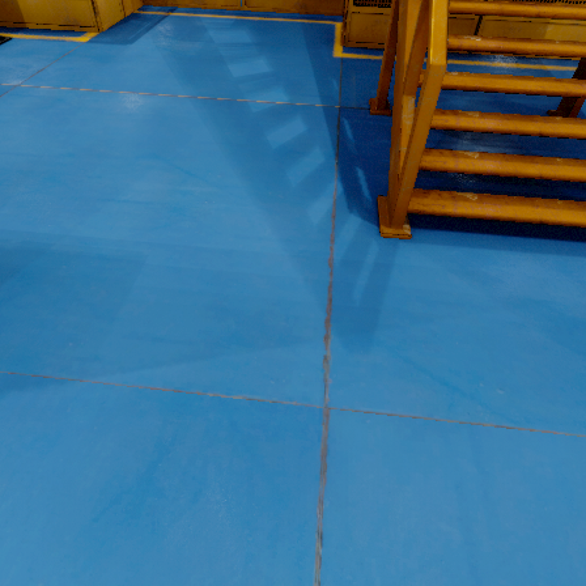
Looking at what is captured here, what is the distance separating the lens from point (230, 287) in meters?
2.79

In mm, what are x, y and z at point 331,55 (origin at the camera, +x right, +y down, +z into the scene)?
(578, -3598, 6389)

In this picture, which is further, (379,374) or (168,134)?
(168,134)

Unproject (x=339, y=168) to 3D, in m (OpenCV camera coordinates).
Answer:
(0.43, -1.18, 3.97)

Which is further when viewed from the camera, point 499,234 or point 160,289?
point 499,234

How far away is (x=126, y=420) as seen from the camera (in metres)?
2.09

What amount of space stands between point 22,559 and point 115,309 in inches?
53.6

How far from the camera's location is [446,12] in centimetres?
249

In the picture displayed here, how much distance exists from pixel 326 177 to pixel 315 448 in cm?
257

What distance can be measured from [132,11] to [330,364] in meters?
8.60

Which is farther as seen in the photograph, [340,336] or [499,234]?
[499,234]

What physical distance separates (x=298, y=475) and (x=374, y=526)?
385 mm

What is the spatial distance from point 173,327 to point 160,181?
5.71ft

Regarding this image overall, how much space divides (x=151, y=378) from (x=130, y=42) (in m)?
6.41

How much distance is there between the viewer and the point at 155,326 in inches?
99.5

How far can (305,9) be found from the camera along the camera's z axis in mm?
8153

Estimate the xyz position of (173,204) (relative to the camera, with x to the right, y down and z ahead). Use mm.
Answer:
(-994, -728, 3449)

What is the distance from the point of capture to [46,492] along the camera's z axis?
1.83 metres

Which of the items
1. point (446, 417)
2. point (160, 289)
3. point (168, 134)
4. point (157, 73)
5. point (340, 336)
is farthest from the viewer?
point (157, 73)

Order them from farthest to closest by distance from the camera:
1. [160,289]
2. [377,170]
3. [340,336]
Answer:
1. [377,170]
2. [160,289]
3. [340,336]

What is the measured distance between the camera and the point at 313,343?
8.14ft

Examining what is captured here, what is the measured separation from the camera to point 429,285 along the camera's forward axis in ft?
9.41

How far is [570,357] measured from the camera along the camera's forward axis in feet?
8.13
